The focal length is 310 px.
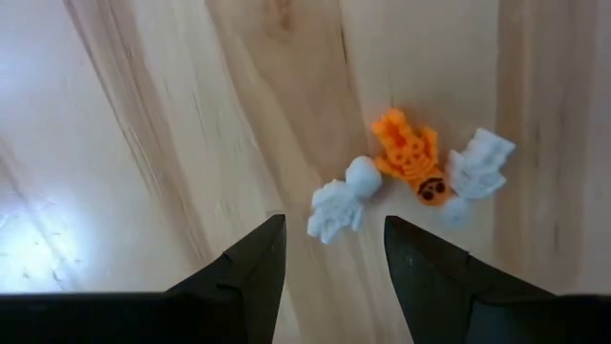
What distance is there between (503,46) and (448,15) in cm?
2.0

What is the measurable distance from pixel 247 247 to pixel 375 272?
2.93 inches

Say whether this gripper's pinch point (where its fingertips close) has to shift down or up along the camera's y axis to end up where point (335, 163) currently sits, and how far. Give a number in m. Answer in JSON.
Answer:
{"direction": "up", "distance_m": 0.023}

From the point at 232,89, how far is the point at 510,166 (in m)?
0.10

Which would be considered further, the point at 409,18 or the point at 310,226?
the point at 310,226

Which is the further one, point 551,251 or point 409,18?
point 551,251

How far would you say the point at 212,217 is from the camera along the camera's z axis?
12.6 centimetres

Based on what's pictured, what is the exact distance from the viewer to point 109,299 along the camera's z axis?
3.5cm

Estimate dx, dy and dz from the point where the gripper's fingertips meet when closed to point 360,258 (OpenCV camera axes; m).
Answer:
(0.012, 0.016, 0.021)

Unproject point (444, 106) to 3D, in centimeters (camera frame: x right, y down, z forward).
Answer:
(4.6, -2.3, 10.3)

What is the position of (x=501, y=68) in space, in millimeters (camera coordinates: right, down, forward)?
(61, -34, 97)

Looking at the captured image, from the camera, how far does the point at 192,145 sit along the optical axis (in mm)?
113

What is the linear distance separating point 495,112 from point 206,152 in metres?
0.10

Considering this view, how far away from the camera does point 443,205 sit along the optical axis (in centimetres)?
11.1

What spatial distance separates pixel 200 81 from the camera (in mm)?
104

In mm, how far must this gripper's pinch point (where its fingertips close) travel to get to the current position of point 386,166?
28

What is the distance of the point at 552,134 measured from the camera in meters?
0.10

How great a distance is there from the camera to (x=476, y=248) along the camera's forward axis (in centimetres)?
12.6

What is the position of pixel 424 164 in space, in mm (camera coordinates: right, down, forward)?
(38, -3, 100)

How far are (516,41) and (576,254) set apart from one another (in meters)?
0.09

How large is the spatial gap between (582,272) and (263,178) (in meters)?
0.14

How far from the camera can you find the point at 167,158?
0.12 m

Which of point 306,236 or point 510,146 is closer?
point 510,146

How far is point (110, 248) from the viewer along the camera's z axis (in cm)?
13.5

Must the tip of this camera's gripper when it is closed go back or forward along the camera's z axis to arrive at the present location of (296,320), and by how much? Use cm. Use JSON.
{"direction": "forward", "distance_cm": 3.8}
